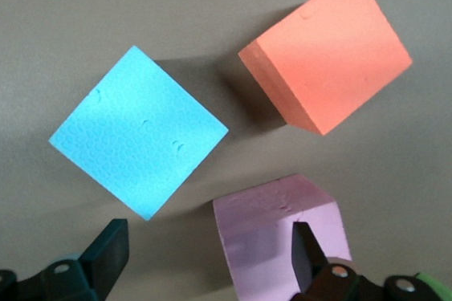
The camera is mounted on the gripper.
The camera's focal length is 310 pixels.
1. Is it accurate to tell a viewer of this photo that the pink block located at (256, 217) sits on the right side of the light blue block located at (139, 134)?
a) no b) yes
b
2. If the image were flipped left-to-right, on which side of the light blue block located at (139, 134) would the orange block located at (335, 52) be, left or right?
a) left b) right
a
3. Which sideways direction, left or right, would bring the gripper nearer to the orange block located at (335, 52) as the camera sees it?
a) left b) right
b
